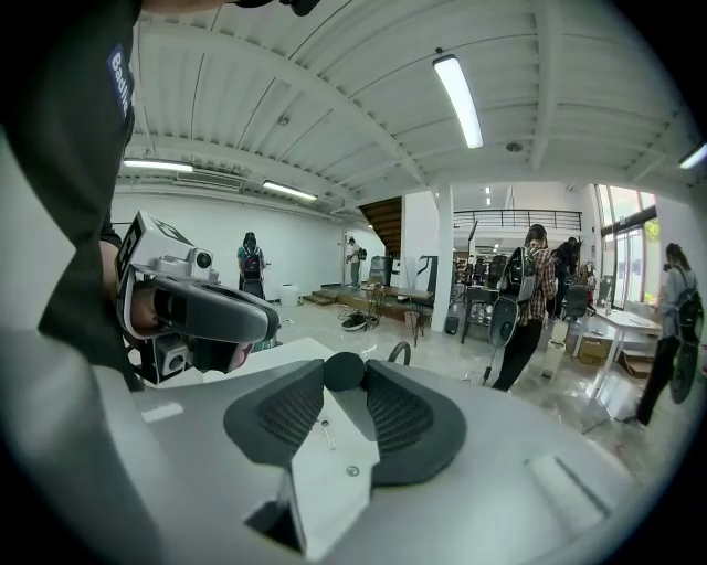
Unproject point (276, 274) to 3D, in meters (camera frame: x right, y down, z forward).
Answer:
(-2.037, -0.132, 4.543)

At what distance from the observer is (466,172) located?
7.482ft

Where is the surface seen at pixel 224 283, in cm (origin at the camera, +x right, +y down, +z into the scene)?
(-305.8, 10.4, 360.5)

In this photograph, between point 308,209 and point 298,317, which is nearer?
point 298,317

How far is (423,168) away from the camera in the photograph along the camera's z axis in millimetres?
2580

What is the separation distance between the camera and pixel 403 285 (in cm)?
358.1

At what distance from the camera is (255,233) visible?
4.041m

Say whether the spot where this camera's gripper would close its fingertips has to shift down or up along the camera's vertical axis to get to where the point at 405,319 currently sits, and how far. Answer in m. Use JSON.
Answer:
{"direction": "down", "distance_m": 0.731}

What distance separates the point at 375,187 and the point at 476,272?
3.632m

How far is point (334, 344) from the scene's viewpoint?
236.3 centimetres

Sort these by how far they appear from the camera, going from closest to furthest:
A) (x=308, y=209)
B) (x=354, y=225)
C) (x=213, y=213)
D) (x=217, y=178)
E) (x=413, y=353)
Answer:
(x=413, y=353) → (x=217, y=178) → (x=213, y=213) → (x=308, y=209) → (x=354, y=225)

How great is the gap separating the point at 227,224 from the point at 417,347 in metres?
4.812

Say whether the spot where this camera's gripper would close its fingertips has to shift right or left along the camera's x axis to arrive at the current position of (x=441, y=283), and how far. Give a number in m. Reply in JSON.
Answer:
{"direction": "right", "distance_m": 1.680}

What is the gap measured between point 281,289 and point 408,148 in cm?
415.8

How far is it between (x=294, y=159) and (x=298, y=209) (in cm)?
194.7

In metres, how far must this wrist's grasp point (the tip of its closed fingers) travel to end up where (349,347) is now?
2.396

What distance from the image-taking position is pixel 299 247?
4973 mm

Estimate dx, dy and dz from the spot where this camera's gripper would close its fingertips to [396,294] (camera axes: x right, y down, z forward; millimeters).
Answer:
(719, 176, 2349)

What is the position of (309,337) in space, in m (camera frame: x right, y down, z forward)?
(-0.622, 0.940, 2.580)

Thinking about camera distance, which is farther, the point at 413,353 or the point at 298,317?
the point at 298,317

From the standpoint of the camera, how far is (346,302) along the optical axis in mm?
4543

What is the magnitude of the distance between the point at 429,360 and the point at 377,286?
4.522 ft

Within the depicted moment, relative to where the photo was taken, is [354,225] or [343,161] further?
[354,225]

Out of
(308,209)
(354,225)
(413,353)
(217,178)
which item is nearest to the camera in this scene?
(413,353)

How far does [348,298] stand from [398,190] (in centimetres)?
291.3

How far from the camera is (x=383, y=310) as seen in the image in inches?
143.25

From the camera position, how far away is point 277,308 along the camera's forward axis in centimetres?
406.4
